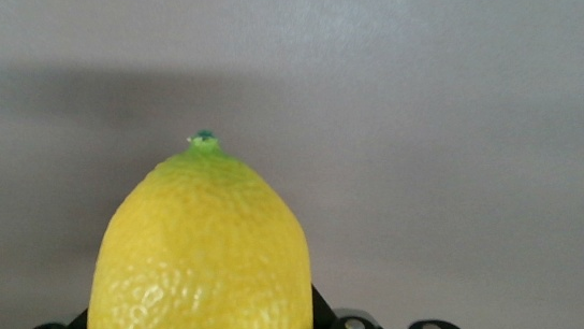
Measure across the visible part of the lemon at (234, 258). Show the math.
True size ~ 5.8 cm
Edges: (98, 258), (308, 258)
Size in the image = 308 - 98 = 210 px
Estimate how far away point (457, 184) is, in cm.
27.0
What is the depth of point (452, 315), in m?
0.289
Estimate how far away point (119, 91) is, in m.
0.258
